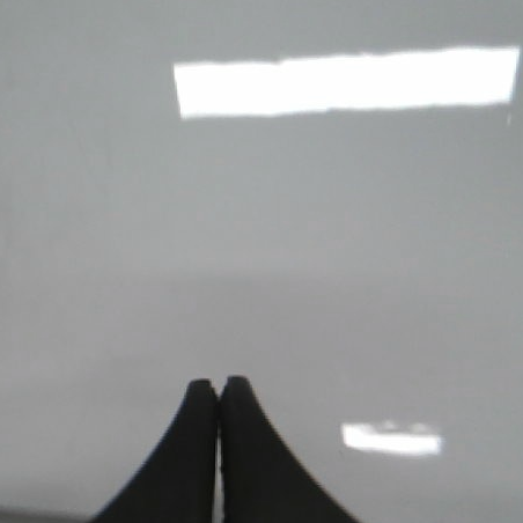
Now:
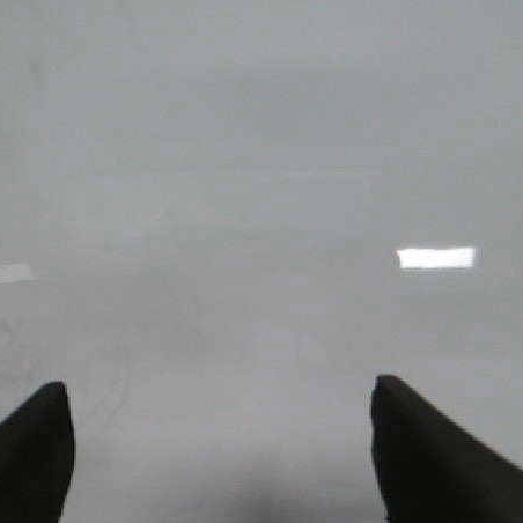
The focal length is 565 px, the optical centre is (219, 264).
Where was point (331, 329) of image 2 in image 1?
[275, 203]
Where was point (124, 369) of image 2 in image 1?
[12, 246]
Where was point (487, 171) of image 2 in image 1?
[457, 37]
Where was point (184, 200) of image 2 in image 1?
[119, 53]
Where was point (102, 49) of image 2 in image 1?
out of view
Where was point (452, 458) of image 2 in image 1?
on the gripper
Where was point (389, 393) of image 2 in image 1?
on the gripper
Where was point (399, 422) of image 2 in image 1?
on the gripper
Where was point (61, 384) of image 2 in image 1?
on the gripper
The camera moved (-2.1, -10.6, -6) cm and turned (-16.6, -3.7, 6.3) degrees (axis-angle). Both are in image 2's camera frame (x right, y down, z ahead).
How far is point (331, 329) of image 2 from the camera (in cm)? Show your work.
Same point in image 1: (275, 203)
Lens distortion: small
Without the rotation = (275, 203) rotated by (16.6, 3.7, -6.3) degrees = (301, 17)
Disparity in y = 17 − 329 = -312 px
Pixels from centre = 17 − 264 = -247 px
Depth = (focal length × move down − pixels from centre × move ahead) / disparity = (565 × (-10.6) − (-247) × (-6)) / (-312) = (-5989 − 1482) / (-312) = -7471 / (-312) = 23.9 cm
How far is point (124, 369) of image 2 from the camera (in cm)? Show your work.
Same point in image 1: (12, 246)
Lens distortion: small
Without the rotation = (12, 246) rotated by (16.6, 3.7, -6.3) degrees = (34, 100)
Disparity in y = 100 − 369 = -269 px
Pixels from centre = 100 − 264 = -164 px
Depth = (focal length × move down − pixels from centre × move ahead) / disparity = (565 × (-10.6) − (-164) × (-6)) / (-269) = (-5989 − 984) / (-269) = -6973 / (-269) = 25.9 cm
